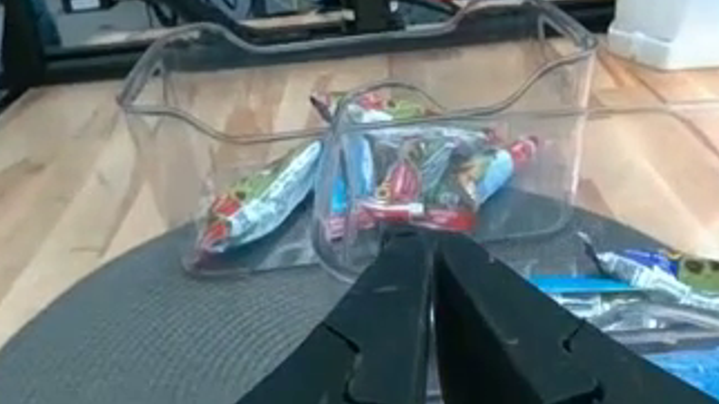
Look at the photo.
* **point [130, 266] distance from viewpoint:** 43.4 cm
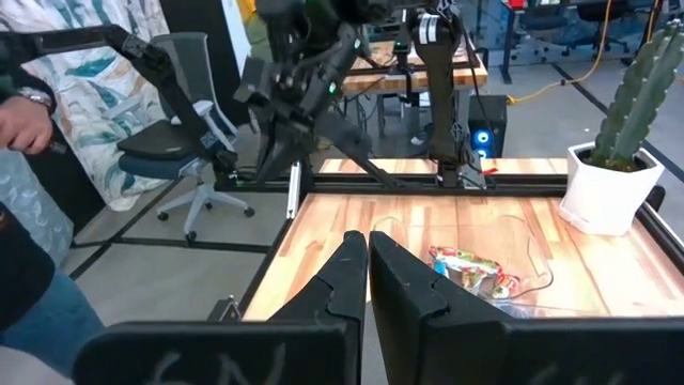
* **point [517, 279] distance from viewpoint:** 60.2 cm
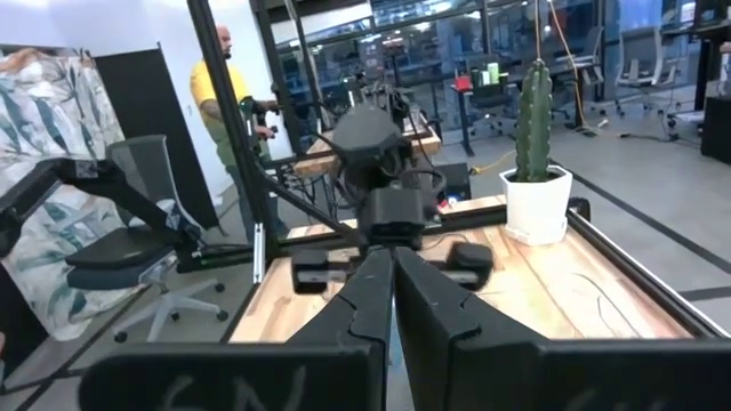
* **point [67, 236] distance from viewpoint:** 244.3 cm
